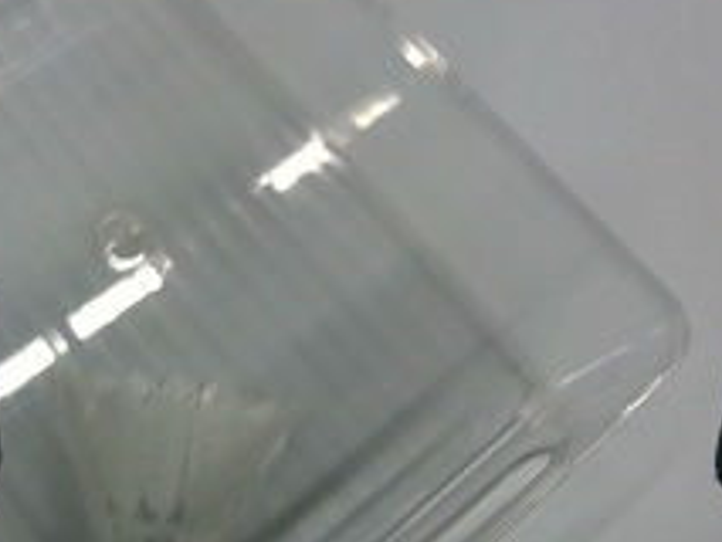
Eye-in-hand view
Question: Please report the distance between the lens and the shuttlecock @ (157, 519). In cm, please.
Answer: 16.8 centimetres.

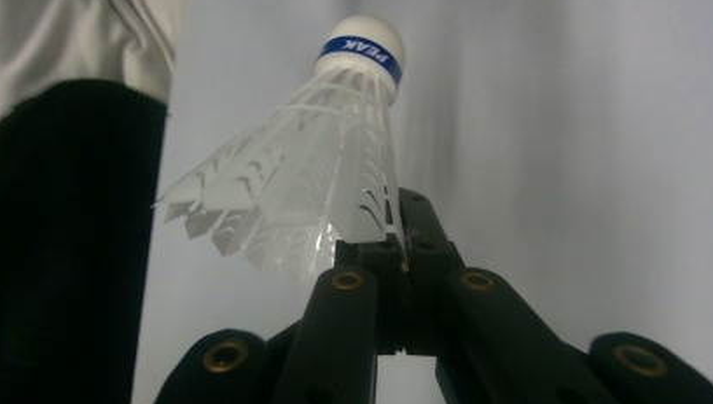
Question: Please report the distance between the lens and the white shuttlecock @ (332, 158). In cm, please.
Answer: 7.5 centimetres.

